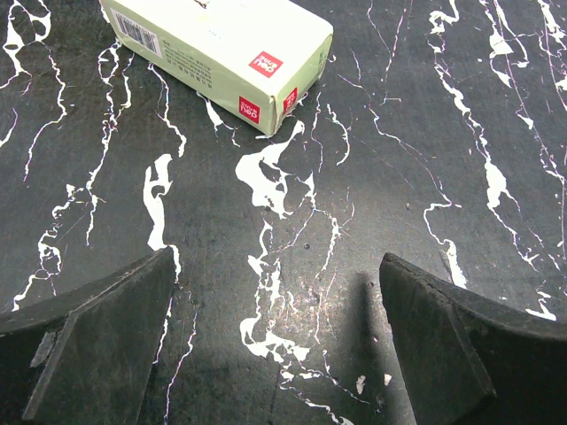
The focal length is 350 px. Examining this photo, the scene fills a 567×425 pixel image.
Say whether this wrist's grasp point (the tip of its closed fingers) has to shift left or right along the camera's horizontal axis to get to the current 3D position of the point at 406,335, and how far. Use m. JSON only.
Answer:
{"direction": "right", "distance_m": 0.045}

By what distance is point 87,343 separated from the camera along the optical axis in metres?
0.08

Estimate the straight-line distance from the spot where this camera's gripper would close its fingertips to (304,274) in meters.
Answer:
0.02

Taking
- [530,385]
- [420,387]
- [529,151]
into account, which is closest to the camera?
[530,385]

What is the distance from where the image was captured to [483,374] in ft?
0.24

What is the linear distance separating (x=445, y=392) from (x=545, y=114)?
0.20m

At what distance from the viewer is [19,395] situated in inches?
2.50

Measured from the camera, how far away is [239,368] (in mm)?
143

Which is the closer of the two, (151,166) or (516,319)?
(516,319)

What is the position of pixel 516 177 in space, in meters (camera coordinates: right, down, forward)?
(0.131, -0.021, 0.189)

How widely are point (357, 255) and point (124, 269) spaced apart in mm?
102

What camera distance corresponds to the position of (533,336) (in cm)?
6.1

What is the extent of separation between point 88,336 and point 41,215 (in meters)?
0.11

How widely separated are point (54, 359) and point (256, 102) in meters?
0.13

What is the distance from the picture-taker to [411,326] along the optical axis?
11.1cm

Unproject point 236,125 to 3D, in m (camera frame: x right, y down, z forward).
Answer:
(-0.022, -0.049, 0.189)

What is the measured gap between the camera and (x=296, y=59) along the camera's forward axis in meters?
0.17

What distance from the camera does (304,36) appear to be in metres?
0.17

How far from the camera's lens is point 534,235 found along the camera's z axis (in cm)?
17.6

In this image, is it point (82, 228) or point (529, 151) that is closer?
point (82, 228)

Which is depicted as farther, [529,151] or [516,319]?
[529,151]

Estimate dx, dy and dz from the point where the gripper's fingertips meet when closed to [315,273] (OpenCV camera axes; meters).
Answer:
(0.020, 0.008, 0.012)

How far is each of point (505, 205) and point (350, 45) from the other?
0.432 ft

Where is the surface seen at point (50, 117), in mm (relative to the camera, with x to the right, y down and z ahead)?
(-120, -52, 182)

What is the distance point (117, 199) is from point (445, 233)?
0.533 ft

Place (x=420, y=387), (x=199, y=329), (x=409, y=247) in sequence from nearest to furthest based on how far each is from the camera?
(x=420, y=387) → (x=199, y=329) → (x=409, y=247)

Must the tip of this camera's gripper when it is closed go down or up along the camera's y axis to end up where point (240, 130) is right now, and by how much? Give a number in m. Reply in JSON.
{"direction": "up", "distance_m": 0.064}
